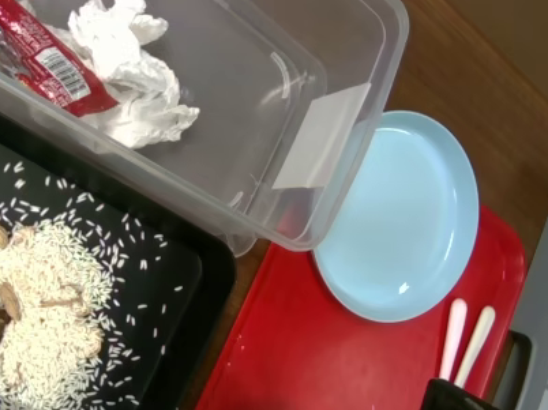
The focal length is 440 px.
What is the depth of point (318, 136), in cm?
31.6
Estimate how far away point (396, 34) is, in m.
0.287
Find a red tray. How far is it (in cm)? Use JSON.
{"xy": [315, 387], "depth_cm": 38.7}
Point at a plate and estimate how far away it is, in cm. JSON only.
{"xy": [394, 249], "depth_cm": 41.3}
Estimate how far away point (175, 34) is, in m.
0.333
